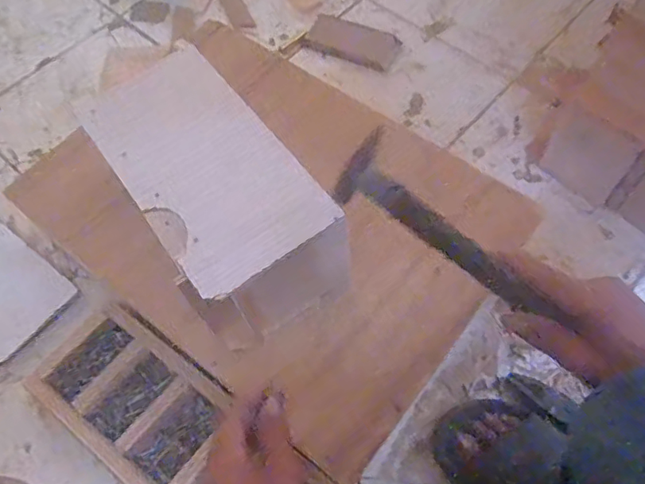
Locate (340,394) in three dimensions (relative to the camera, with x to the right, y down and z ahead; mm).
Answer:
(17, 143, 504)

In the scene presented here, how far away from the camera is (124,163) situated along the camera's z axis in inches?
18.44

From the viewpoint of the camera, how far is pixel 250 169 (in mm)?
461

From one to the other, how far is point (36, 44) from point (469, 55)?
707 mm

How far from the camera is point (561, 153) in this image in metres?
0.716

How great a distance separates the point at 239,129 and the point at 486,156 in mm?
422

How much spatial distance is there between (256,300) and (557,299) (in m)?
0.272

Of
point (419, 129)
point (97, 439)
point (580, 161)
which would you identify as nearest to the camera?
point (97, 439)

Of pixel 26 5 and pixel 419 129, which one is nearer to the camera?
pixel 419 129

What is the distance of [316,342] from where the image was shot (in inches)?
20.44

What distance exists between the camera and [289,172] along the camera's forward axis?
455 millimetres

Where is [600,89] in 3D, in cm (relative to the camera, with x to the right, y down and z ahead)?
(32.4, -17.8, 63.1)

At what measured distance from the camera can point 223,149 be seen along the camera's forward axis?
473 millimetres

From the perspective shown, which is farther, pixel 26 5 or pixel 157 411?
pixel 26 5

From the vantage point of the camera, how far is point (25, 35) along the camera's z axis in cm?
92.8

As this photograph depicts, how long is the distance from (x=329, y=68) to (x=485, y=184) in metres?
0.382

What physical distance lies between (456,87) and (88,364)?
637 mm

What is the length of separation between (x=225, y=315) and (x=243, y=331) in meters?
0.024

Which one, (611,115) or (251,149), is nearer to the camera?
(251,149)

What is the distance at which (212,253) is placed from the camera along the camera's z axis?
42.6cm

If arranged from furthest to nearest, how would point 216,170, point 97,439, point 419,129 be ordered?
point 419,129
point 97,439
point 216,170

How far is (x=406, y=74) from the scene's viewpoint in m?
0.852

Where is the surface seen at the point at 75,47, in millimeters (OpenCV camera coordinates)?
(-406, -320, 905)
